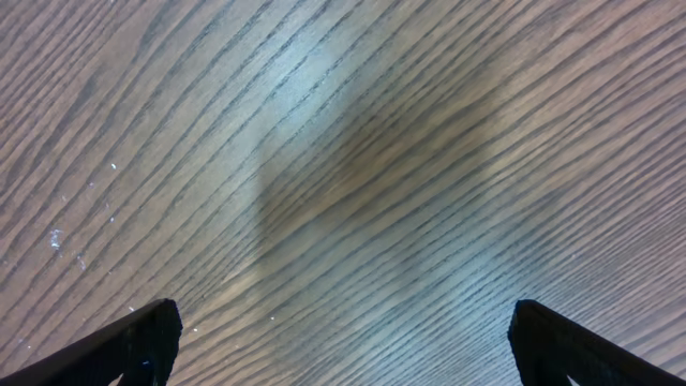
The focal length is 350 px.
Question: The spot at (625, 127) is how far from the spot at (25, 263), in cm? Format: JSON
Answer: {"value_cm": 33}

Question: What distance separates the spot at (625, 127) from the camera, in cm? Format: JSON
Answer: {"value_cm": 17}

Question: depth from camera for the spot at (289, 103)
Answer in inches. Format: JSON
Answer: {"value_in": 7}

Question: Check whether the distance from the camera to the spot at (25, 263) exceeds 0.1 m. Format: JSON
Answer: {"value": true}

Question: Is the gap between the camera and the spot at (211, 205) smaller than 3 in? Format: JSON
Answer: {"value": false}

